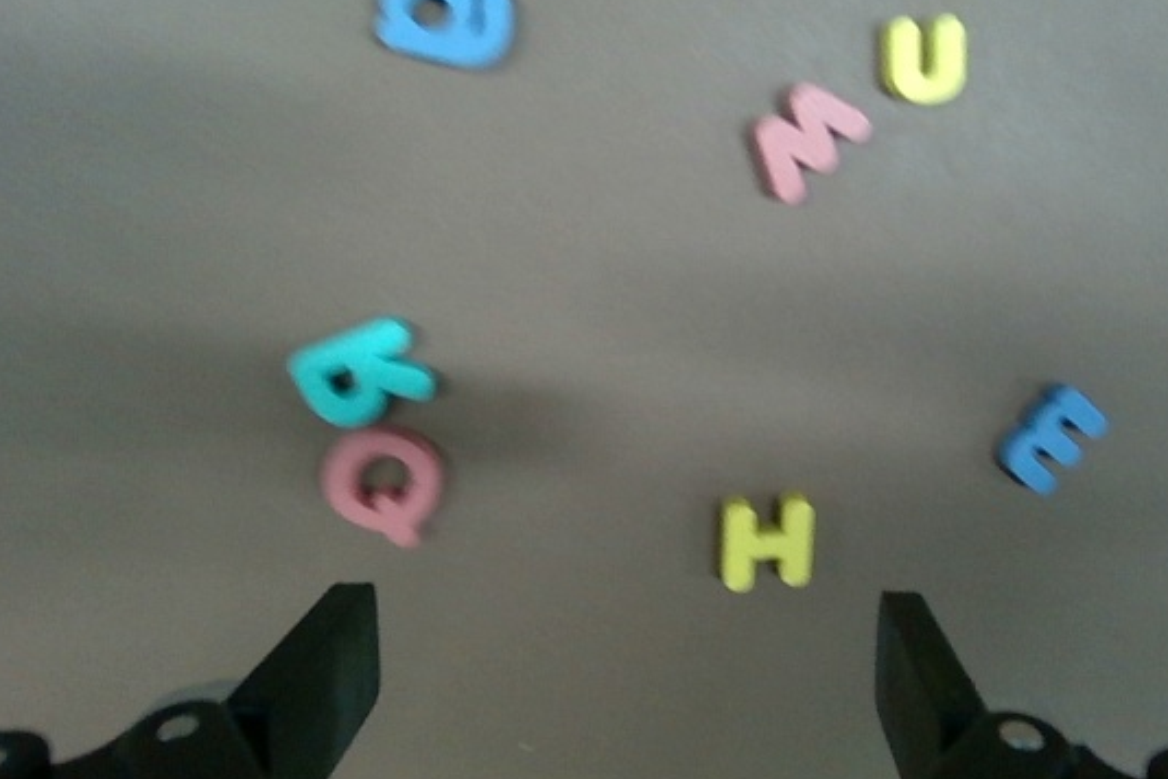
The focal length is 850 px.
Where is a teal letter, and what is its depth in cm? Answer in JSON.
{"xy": [359, 370], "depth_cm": 24.5}
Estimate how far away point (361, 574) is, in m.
0.267
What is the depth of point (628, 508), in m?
0.280
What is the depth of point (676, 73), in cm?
24.9
